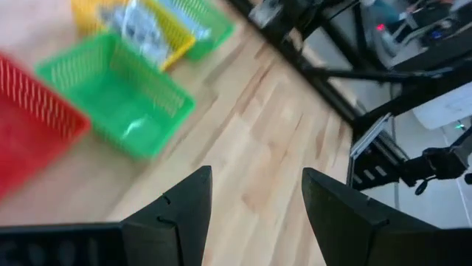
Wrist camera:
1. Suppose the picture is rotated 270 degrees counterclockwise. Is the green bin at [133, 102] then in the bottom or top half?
top
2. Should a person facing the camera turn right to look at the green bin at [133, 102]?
yes
